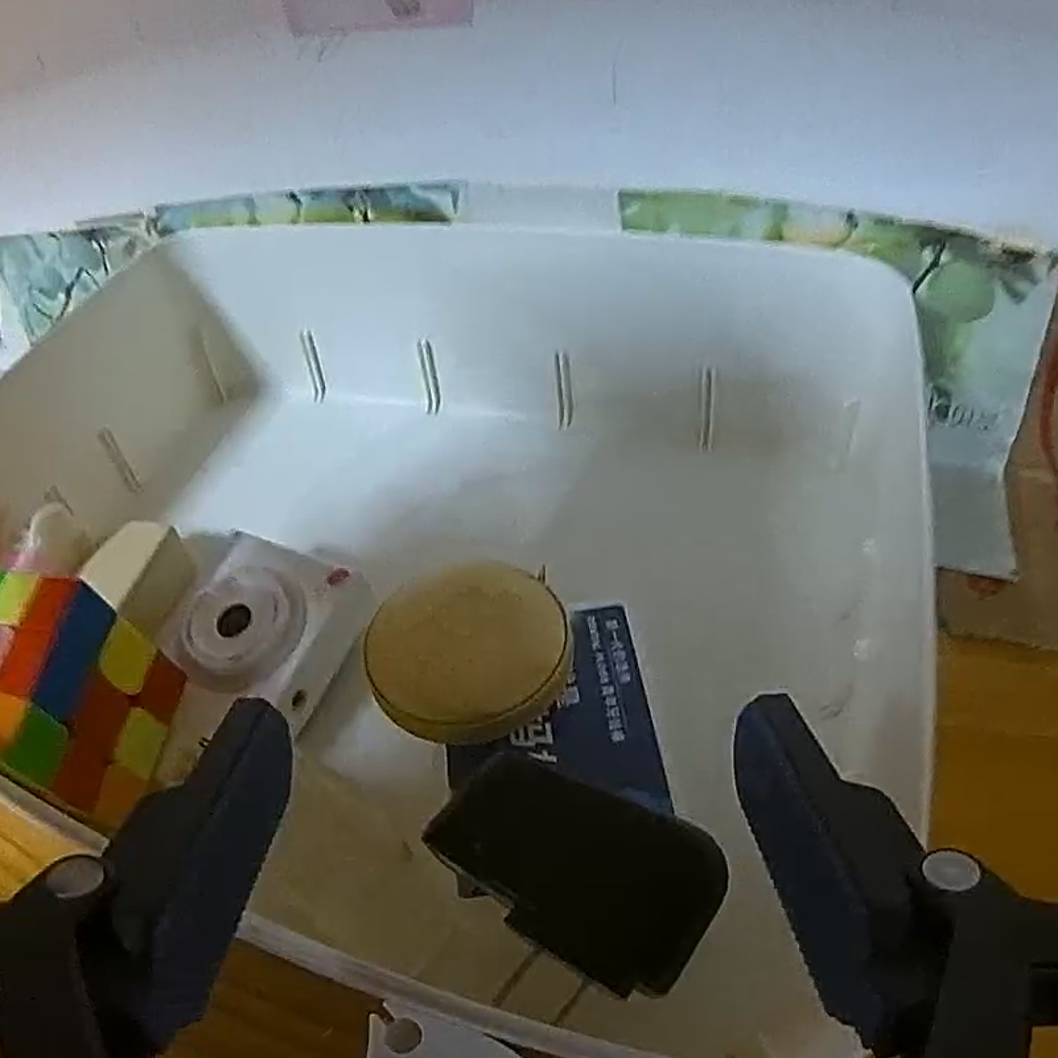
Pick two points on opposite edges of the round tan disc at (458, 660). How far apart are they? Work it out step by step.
Real size: about 5.3 cm
Opposite edges: (371, 696), (568, 615)
Apparent size = sqrt((568 - 371)^2 + (696 - 615)^2) = 213 px
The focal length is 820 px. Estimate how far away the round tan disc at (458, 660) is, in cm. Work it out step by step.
Distance from the camera = focal length * real size / apparent size = 820 * 5.3 / 213 = 20.4 cm
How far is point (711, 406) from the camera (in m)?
0.30
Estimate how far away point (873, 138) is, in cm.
22.0
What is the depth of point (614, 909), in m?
0.14
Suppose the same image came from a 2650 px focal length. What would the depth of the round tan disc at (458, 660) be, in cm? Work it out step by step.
Distance from the camera = focal length * real size / apparent size = 2650 * 5.3 / 213 = 65.9 cm
